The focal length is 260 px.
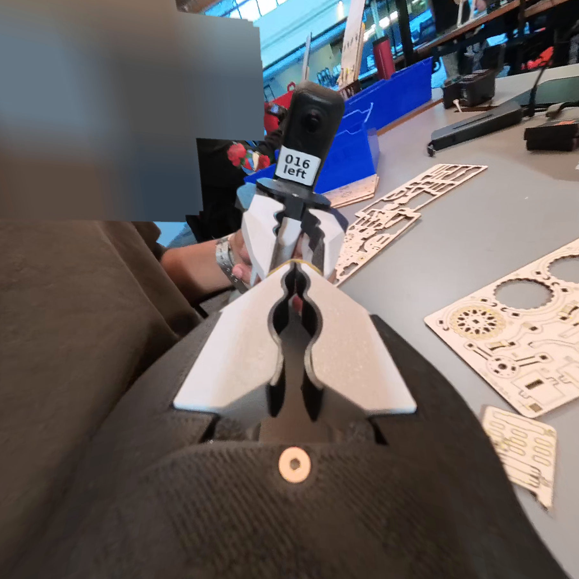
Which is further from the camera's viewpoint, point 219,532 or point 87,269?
point 87,269

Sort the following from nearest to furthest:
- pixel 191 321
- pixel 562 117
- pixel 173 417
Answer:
pixel 173 417, pixel 191 321, pixel 562 117

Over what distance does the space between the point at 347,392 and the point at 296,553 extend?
0.034 metres

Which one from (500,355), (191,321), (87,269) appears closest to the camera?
(500,355)

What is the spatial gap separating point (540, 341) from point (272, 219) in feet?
0.621

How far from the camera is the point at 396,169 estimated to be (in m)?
0.496

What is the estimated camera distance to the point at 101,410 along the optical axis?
0.180 meters

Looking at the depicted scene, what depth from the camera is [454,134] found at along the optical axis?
0.445m

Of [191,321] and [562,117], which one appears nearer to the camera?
[191,321]

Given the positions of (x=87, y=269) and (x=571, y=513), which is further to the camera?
(x=87, y=269)

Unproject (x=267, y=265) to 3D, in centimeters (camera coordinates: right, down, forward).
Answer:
(-1.2, -1.3, 13.9)

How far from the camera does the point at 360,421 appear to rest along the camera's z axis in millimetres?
61

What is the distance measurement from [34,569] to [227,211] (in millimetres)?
1144

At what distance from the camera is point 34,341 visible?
16.4cm

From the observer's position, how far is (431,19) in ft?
12.286

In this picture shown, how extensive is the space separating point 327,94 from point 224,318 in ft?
0.682

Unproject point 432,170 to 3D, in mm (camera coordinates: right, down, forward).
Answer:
(234, -195, 413)

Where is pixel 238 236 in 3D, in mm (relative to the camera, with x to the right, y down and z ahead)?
(-50, -53, 259)

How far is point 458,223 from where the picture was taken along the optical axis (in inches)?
11.27

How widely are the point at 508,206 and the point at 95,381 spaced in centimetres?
40.7

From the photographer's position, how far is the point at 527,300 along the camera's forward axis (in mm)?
185

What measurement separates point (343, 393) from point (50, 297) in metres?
0.212

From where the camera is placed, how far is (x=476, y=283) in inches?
8.47
